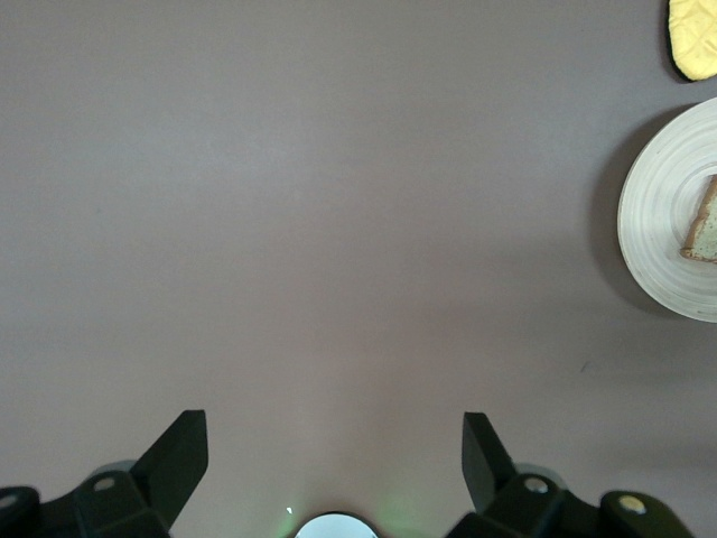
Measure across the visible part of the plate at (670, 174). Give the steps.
Real size: about 24.4 cm
Opposite edges: (667, 123), (667, 307)
Size in the image = 307 - 123 = 184 px
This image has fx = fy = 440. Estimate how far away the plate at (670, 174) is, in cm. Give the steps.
Depth = focal length * real size / size in the image = 440 * 24.4 / 184 = 58.3 cm
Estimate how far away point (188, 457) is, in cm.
13.6
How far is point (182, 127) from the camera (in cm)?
60.6
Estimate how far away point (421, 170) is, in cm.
60.6
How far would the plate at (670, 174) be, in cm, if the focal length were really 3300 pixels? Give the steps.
Depth = focal length * real size / size in the image = 3300 * 24.4 / 184 = 437.6 cm
